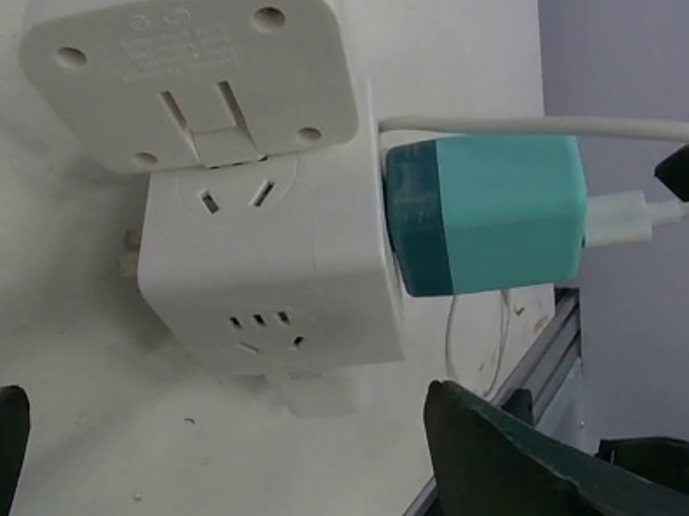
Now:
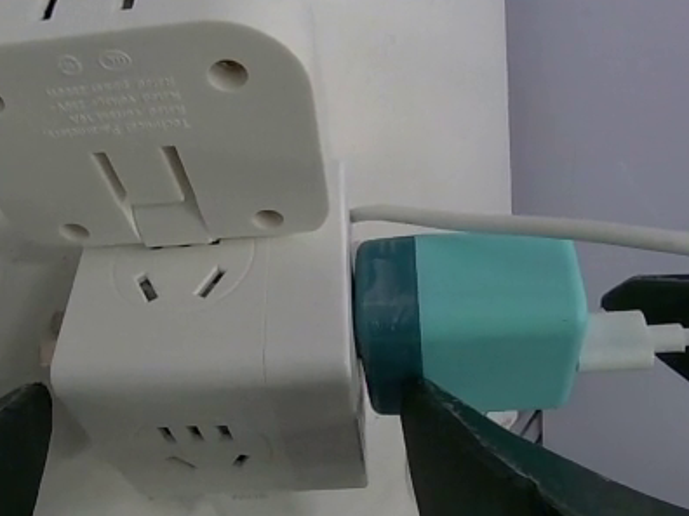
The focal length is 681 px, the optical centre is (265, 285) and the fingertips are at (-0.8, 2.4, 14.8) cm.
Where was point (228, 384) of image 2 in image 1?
[282, 278]
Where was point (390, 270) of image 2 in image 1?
[415, 171]
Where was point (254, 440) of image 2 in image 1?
[308, 323]
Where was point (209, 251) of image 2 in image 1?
[259, 166]
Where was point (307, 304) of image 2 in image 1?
[345, 200]
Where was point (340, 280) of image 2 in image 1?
[372, 183]
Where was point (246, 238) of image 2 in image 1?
[289, 153]
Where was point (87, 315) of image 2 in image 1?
[161, 229]
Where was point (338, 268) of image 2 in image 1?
[370, 173]
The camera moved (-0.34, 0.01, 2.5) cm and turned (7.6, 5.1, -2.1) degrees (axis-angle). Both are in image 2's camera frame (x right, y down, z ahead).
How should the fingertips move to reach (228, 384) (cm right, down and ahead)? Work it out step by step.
In image 1: (282, 278)
Lens distortion: small
Without the rotation = (282, 278) rotated by (-7.6, -5.1, 2.1) degrees = (220, 368)
Disparity in y = 368 - 384 = -16 px
Pixels from centre = 368 - 285 = 83 px
Depth = (focal length · move down - pixels from centre · move ahead) / disparity = (681 · 0.01 - 83 · 2.5) / (-16) = (6.81 - 207.5) / (-16) = -200.69 / (-16) = 12.5 cm
Right of the camera = (x - centre x) · depth / focal length = (228 - 265) · 12.5 / 681 = -0.7 cm
Down from the camera = (y - centre y) · depth / focal length = (384 - 285) · 12.5 / 681 = 1.8 cm
From the fingertips = (right, down, depth) - fingertips = (-0.7, 1.8, 12.5) - (-0.8, 2.4, 14.8) = (0.1, -0.6, -2.3) cm
Between the fingers? no
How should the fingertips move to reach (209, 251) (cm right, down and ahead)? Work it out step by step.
In image 1: (259, 166)
Lens distortion: small
Without the rotation = (259, 166) rotated by (-7.6, -5.1, 2.1) degrees = (201, 256)
Disparity in x = 201 - 209 = -8 px, too small to triangulate
Depth by eye ≈ 14.0 cm
Right of the camera = (x - centre x) · depth / focal length = (209 - 265) · 14.0 / 681 = -1.2 cm
Down from the camera = (y - centre y) · depth / focal length = (251 - 285) · 14.0 / 681 = -0.7 cm
From the fingertips = (right, down, depth) - fingertips = (-1.2, -0.7, 14.0) - (-0.8, 2.4, 14.8) = (-0.4, -3.1, -0.8) cm
Between the fingers? no
